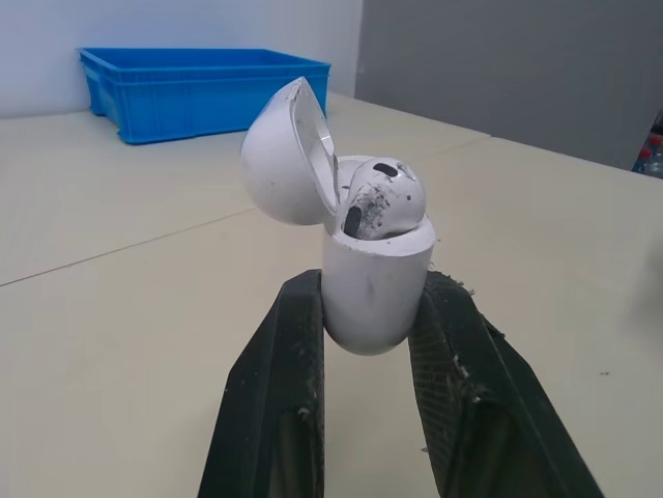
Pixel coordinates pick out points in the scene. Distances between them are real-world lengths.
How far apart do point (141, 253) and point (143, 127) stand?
0.242 meters

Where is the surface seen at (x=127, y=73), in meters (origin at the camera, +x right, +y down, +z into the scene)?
(-0.211, -0.181, 0.416)

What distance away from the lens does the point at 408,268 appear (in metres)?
0.069

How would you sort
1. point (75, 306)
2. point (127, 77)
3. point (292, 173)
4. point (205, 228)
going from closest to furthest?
point (292, 173), point (75, 306), point (205, 228), point (127, 77)

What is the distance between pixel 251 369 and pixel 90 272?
0.234 metres

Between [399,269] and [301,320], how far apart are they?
19 millimetres

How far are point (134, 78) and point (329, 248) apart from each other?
1.451ft

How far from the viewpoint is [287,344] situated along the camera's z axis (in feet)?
0.212

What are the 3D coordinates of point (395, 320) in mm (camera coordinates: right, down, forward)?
(12, 13, 75)

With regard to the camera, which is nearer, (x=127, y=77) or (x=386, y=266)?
(x=386, y=266)

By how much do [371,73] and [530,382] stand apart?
0.895 meters

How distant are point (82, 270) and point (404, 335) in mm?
244

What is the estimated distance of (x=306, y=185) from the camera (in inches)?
2.55

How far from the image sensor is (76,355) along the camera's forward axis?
0.193 metres

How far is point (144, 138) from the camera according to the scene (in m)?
0.460

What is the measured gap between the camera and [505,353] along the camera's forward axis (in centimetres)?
6.4

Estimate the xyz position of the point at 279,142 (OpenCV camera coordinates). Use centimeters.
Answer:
(-0.8, -1.7, 6.5)

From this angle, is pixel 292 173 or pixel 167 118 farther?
pixel 167 118

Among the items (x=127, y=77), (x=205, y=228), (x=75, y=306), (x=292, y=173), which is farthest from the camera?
(x=127, y=77)

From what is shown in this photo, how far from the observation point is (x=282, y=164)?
6.4 centimetres

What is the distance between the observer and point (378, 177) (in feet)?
0.228

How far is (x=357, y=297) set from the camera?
0.072 m

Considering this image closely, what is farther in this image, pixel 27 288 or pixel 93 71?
pixel 93 71
